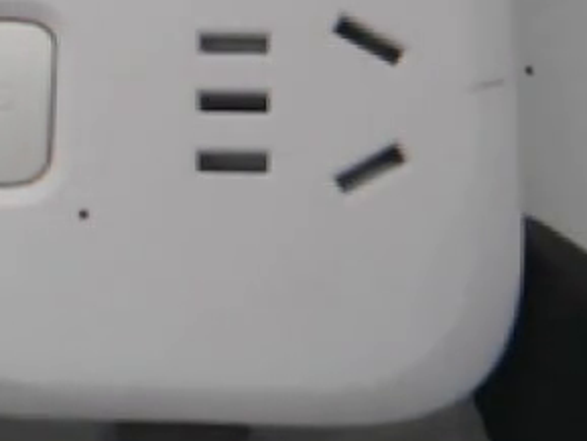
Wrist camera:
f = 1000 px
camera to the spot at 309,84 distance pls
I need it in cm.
About 10.1 centimetres
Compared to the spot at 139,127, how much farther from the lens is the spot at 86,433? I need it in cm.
About 3.1 centimetres
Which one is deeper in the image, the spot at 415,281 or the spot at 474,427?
The spot at 474,427
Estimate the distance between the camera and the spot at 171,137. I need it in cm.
About 10.0 centimetres
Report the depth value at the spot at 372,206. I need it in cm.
About 10.1 centimetres
